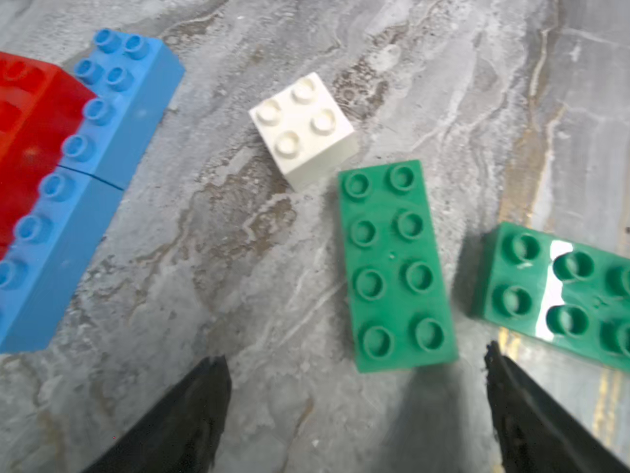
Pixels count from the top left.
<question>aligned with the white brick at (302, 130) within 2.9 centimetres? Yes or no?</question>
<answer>no</answer>
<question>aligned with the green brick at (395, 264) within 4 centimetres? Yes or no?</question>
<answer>yes</answer>
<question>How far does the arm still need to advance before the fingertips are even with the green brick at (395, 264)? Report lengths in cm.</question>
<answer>roughly 2.3 centimetres</answer>
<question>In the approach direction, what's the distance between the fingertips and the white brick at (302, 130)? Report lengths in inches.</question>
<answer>roughly 2.4 inches</answer>
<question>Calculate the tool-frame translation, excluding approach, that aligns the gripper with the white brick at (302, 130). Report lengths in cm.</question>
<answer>2.1 centimetres left, then 5.1 centimetres up</answer>
